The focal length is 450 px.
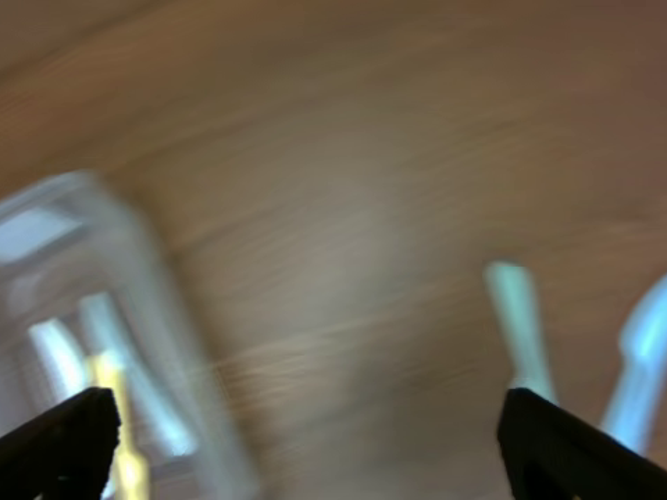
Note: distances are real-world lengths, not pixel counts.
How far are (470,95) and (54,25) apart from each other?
44.2 centimetres

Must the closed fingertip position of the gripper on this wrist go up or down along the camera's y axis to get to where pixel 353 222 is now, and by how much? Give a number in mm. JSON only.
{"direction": "up", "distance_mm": 59}

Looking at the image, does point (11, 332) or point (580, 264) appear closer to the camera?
point (580, 264)

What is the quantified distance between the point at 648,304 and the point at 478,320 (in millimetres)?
135

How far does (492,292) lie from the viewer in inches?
15.67

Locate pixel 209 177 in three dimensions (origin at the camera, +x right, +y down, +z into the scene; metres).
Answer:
(-0.122, -0.071, 0.432)

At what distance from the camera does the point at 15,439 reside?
0.217 ft

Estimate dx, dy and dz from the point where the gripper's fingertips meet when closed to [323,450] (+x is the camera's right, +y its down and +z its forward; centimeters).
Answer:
(-0.2, 14.1, 30.0)

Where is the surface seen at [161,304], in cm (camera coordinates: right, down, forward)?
(-16.5, 5.3, 42.1)

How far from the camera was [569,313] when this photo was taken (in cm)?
39.1

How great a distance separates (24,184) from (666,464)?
638mm

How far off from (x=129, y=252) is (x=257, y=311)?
14.2 cm

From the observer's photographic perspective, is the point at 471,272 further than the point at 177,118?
No

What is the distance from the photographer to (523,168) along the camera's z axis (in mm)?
408

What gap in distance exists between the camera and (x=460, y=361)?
0.39 metres

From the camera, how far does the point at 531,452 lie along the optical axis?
0.08m

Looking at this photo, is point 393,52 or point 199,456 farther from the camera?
point 393,52

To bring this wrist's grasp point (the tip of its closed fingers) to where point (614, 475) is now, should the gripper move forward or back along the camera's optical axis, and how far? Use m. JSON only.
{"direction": "back", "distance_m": 0.031}

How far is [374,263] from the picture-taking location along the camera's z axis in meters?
0.41

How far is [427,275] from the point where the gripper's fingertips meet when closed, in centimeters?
32.2

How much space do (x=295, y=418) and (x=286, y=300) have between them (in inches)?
4.13

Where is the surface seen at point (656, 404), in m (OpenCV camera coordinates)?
(0.257, 0.124, 0.378)

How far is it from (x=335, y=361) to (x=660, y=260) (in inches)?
11.16

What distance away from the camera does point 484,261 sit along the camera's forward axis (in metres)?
0.40

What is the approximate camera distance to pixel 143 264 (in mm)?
427
